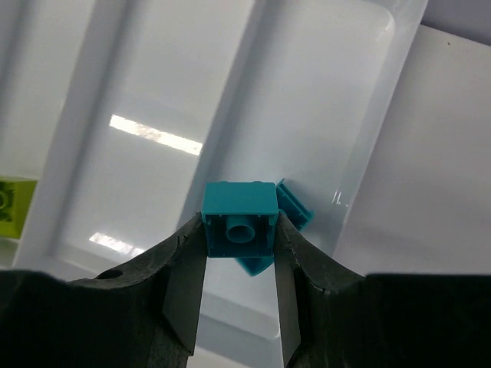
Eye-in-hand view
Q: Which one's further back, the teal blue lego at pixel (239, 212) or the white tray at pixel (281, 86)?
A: The white tray.
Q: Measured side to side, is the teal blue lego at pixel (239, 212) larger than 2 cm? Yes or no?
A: Yes.
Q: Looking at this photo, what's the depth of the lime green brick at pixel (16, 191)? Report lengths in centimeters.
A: 21.5 cm.
